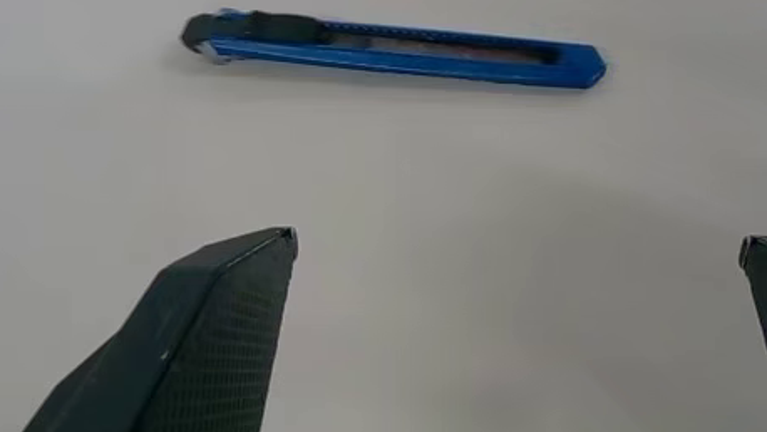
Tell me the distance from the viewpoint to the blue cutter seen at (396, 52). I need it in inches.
approx. 7.4 in
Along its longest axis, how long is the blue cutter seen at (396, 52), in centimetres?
approx. 12.1 cm
